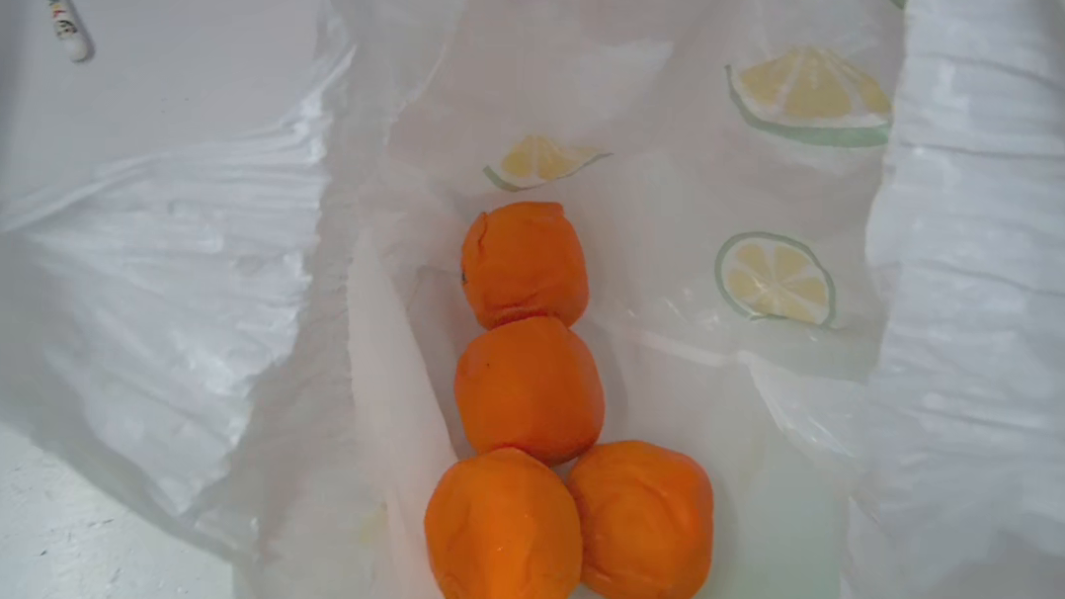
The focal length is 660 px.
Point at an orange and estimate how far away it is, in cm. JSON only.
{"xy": [499, 521], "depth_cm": 27.6}
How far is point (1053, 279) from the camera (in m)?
0.098
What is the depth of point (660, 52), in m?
0.221
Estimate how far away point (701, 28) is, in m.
0.208
